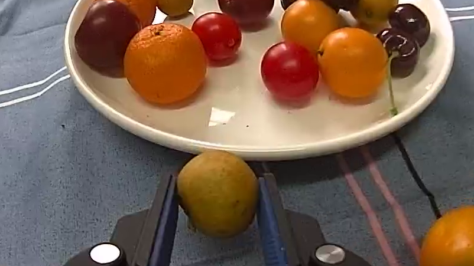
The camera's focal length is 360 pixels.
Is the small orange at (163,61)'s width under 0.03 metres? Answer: No.
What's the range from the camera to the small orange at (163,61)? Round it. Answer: 0.18 metres.
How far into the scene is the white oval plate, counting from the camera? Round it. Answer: 0.20 metres.
